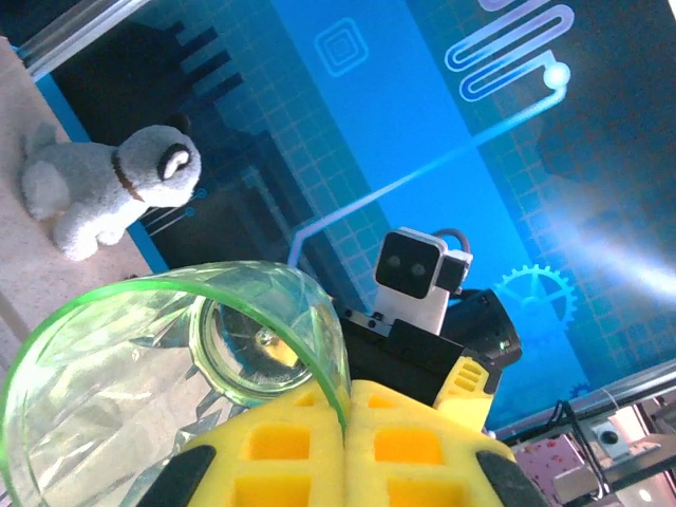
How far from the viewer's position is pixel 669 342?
0.72 meters

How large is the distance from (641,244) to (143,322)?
81.0cm

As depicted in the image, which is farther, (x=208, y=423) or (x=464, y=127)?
(x=464, y=127)

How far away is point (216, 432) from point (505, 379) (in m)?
0.80

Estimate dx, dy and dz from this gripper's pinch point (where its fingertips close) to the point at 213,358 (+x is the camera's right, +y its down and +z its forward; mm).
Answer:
(-44, 2, 49)

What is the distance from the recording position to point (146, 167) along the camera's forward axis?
540 millimetres

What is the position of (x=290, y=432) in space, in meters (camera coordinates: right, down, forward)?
(-0.008, 0.031, 0.070)

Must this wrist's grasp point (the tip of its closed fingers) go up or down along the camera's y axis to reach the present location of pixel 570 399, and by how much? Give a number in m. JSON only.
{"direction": "down", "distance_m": 0.239}

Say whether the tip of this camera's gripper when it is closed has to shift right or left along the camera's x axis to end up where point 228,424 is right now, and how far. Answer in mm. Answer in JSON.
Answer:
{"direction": "left", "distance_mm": 20}

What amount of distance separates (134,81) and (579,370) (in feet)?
3.15

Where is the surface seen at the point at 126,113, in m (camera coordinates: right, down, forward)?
(-0.386, -0.254, 0.744)

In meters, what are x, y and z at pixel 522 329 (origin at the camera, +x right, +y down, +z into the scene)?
(0.335, 0.138, 0.743)

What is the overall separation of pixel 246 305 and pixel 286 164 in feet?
2.22

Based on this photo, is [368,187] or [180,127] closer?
[180,127]

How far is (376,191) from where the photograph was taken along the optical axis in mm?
722

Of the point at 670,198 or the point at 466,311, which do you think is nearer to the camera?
the point at 466,311

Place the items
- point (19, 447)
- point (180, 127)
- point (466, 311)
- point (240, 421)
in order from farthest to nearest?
point (180, 127)
point (466, 311)
point (19, 447)
point (240, 421)

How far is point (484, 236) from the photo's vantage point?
0.72 m

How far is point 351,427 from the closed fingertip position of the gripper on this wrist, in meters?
0.02

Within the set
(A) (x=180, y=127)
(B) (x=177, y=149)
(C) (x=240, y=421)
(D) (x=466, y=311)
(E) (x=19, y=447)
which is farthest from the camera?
(A) (x=180, y=127)

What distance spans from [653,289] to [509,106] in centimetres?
40.5

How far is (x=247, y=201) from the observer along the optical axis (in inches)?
29.55

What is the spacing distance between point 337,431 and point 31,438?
0.09m

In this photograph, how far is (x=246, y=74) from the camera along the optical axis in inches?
27.80

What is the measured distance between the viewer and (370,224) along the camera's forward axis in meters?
0.73

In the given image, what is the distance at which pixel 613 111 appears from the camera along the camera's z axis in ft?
2.15

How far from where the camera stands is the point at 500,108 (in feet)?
2.21
